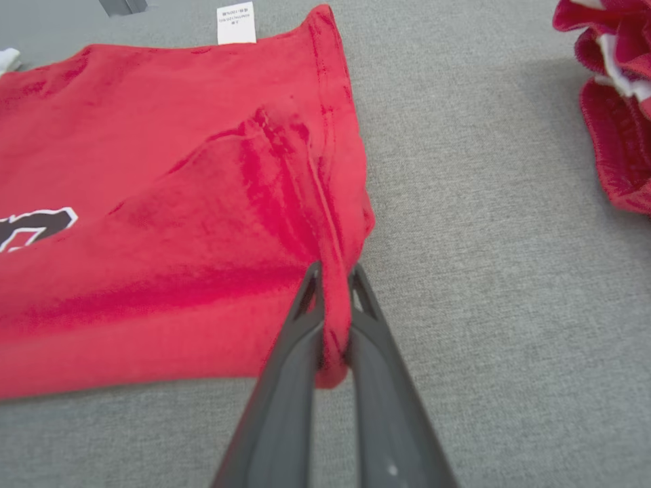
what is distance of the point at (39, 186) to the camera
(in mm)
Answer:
179 millimeters.
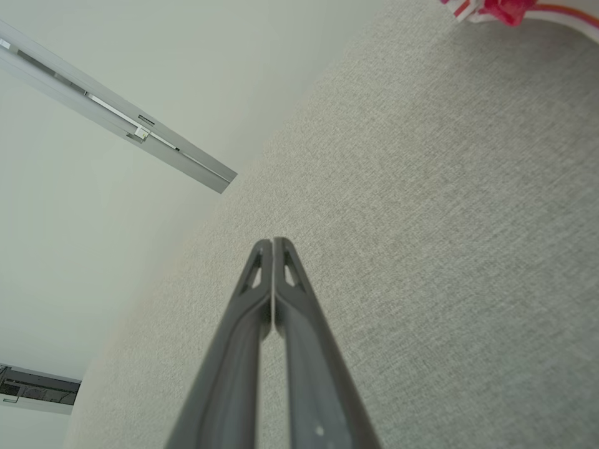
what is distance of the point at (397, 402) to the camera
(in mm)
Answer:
143 millimeters.
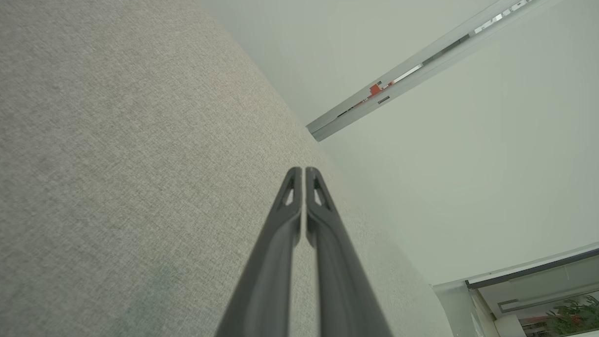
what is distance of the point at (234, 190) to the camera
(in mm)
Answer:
215 millimeters.
